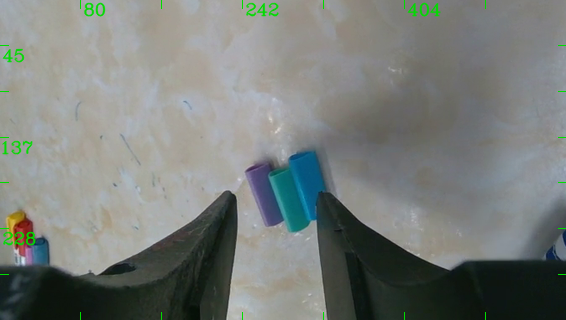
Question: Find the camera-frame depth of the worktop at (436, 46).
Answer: 126 mm.

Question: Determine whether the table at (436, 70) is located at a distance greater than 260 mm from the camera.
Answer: No.

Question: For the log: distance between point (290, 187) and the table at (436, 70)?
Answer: 80 mm.

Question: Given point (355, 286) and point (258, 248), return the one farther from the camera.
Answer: Point (258, 248).

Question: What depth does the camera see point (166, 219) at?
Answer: 241 mm.

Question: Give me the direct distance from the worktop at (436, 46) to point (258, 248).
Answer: 138 mm.

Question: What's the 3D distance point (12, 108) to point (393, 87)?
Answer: 315 mm.

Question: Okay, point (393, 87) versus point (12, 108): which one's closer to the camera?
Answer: Point (393, 87).

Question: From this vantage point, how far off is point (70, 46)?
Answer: 235 mm.

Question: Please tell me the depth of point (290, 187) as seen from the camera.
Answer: 169 mm.

